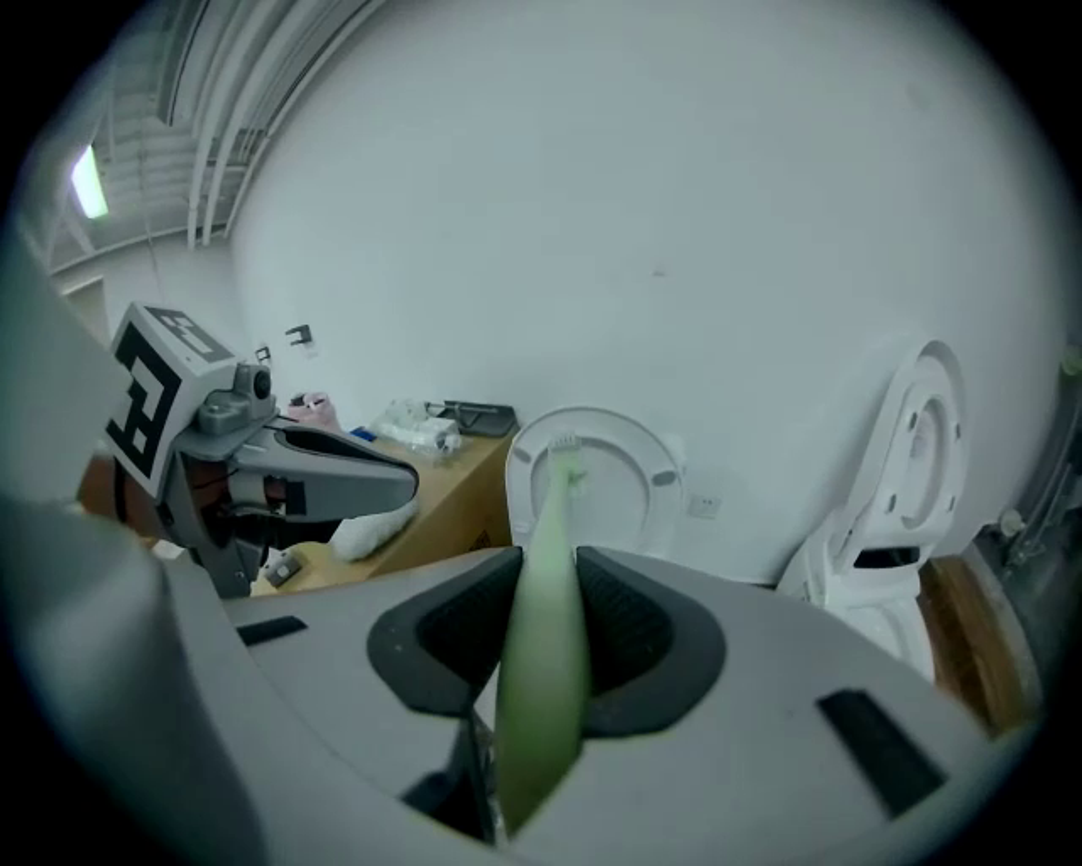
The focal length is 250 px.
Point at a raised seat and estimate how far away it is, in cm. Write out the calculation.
Location: (617, 484)
Opposite edges: (506, 469), (684, 488)
Span in pixels = sqrt((684 - 506)^2 + (488 - 469)^2) = 179 px
Real span ≈ 35.4 cm
Distance from the camera = focal length * real span / span in pixels = 250 * 35.4 / 179 = 49.4 cm
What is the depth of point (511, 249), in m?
0.561
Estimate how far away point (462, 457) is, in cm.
66.5
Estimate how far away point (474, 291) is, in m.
0.642
